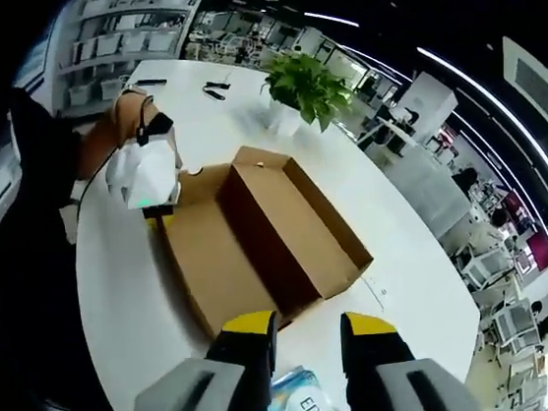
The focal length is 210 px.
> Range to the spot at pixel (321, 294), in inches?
about 10.5 inches
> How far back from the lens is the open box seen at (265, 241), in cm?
about 34.2 centimeters
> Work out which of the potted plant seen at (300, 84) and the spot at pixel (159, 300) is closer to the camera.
the spot at pixel (159, 300)
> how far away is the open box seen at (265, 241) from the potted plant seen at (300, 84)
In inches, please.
about 21.0 inches
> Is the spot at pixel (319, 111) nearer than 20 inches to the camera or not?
no
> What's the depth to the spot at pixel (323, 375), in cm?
about 25.4 centimeters
